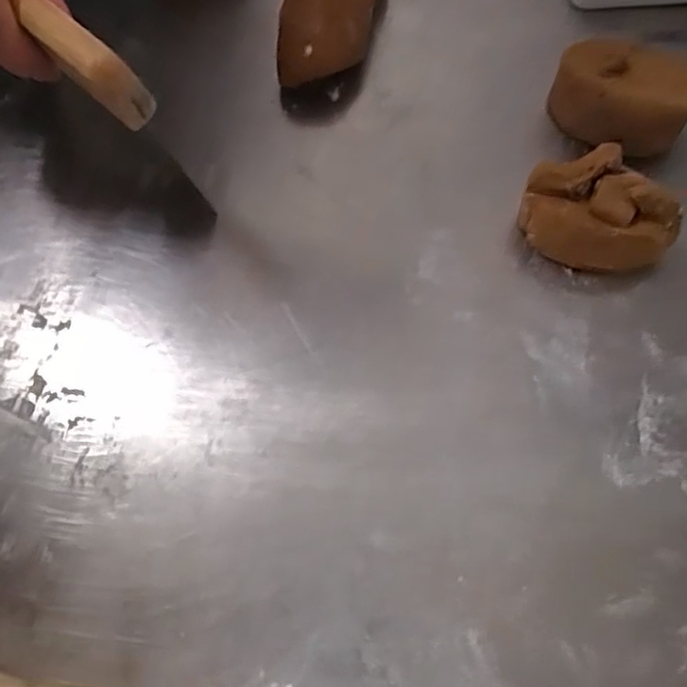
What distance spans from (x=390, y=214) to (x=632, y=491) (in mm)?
171

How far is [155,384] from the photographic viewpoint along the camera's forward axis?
301 mm

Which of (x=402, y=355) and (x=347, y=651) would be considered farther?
(x=402, y=355)

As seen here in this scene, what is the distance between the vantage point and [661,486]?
280 mm

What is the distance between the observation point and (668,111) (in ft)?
1.080

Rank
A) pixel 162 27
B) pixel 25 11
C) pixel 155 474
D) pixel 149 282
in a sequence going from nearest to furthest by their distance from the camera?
pixel 25 11 → pixel 155 474 → pixel 149 282 → pixel 162 27

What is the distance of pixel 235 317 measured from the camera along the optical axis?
0.312 metres

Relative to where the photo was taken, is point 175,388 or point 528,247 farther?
point 528,247

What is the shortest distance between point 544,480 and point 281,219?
178 millimetres

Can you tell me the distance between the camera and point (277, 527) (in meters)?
0.275

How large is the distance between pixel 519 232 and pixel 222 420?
172 mm

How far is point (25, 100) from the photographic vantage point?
0.372m

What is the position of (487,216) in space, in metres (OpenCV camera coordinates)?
(0.072, -0.063, 0.335)

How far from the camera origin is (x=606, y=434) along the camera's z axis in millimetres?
291

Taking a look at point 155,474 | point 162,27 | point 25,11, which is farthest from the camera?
point 162,27

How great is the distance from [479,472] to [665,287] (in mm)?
132

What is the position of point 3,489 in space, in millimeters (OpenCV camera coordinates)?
(-150, 64, 285)

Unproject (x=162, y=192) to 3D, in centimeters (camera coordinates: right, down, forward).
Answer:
(-9.5, -7.9, 34.5)

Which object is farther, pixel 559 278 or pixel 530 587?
pixel 559 278

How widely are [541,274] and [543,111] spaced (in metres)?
0.093

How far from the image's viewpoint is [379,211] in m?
0.340

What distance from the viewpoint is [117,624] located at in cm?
26.4

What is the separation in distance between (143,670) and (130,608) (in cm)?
2.4
